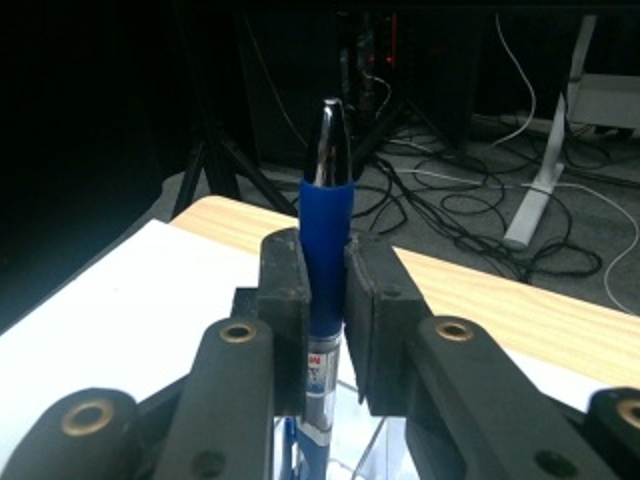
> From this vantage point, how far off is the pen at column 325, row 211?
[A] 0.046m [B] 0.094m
[B]
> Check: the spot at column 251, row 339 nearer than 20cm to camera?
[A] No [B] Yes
[B]
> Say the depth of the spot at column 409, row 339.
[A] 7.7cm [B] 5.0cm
[A]
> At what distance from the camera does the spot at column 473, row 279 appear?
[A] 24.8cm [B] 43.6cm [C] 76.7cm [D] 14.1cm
[B]
